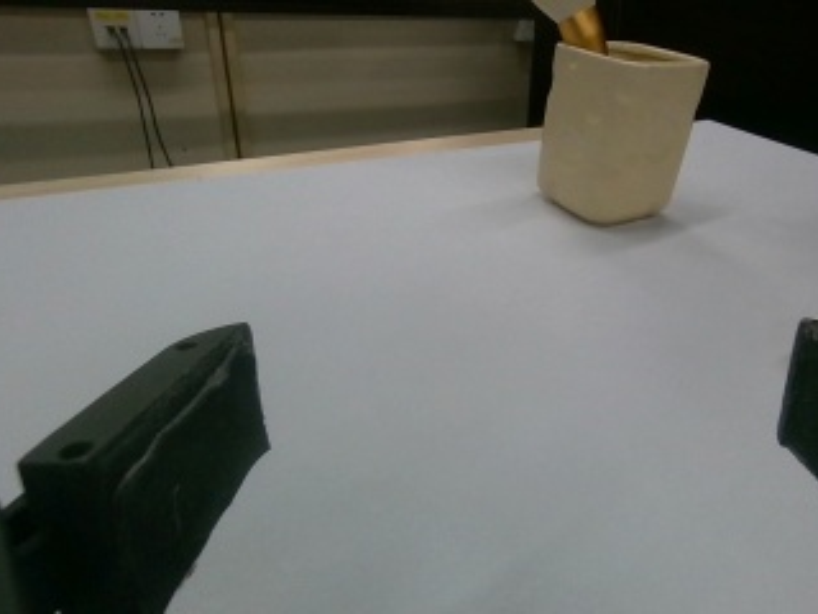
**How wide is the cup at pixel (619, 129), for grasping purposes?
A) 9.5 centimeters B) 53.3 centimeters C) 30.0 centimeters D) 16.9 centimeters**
A

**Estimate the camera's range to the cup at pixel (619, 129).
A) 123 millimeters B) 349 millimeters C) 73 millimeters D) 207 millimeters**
B

